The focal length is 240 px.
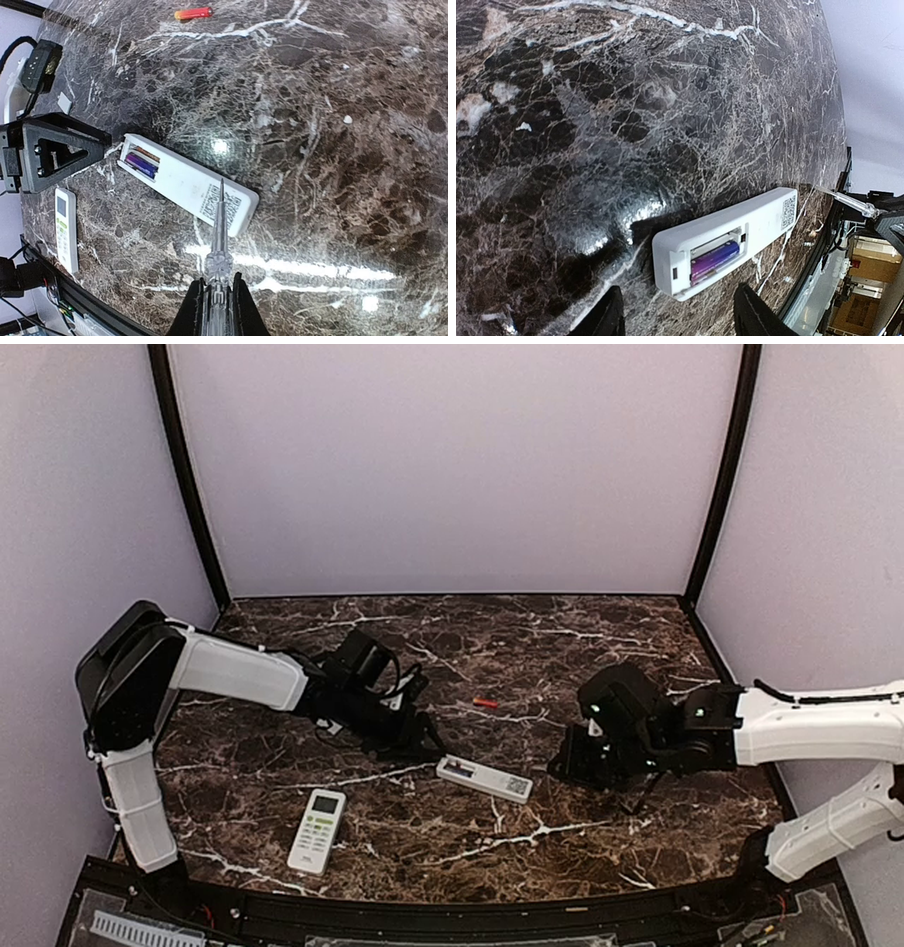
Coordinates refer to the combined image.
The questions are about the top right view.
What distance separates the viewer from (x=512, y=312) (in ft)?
0.243

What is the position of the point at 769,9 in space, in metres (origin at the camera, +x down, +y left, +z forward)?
(-0.167, -0.100, 0.199)

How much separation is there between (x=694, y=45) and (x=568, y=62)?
78 mm

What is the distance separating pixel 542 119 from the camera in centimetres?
8.2

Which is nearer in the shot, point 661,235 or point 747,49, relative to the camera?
point 661,235

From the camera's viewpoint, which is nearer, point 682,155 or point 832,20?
point 682,155

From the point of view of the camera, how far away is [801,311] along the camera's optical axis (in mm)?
351

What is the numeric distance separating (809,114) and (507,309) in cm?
34.4

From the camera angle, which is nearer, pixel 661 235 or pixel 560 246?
pixel 560 246

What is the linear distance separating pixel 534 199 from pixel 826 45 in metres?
0.517

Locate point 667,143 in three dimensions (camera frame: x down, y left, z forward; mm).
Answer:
(-13, 3, 124)

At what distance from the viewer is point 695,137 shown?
0.137 m

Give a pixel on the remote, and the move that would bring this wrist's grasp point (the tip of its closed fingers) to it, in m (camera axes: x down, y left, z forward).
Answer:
[736, 235], offset (-0.013, -0.036, 0.047)

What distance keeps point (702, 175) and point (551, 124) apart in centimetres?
8.9

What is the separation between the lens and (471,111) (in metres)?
0.063

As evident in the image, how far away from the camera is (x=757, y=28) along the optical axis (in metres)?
0.180

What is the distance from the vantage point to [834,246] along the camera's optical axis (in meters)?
0.441

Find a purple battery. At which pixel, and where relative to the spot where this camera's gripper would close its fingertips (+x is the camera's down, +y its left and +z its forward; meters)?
[715, 257], offset (-0.005, -0.021, 0.034)

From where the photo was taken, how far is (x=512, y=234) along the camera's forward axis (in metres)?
0.076
